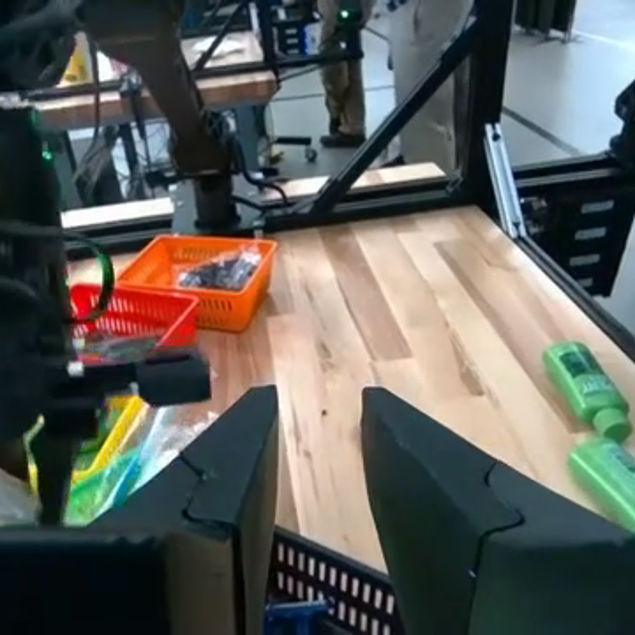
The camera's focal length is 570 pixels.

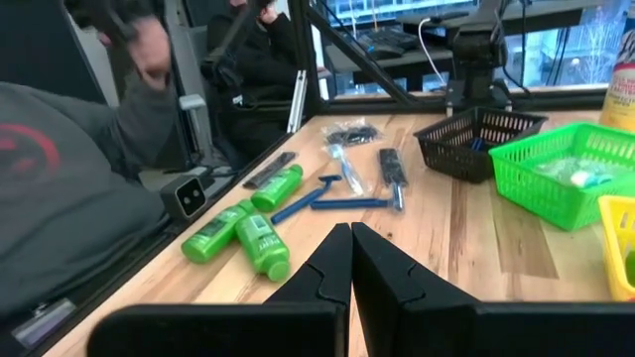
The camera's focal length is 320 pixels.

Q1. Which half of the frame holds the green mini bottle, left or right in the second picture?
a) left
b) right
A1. a) left

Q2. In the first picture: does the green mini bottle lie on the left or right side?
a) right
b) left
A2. a) right

